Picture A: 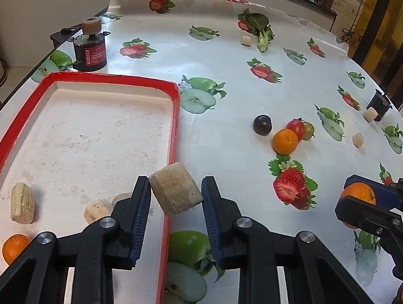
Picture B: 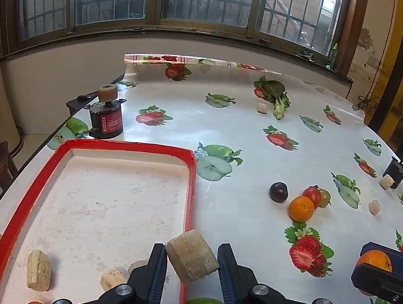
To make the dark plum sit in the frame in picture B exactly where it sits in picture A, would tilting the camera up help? no
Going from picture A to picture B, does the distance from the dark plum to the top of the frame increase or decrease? increase
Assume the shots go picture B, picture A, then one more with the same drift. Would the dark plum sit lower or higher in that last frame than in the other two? higher
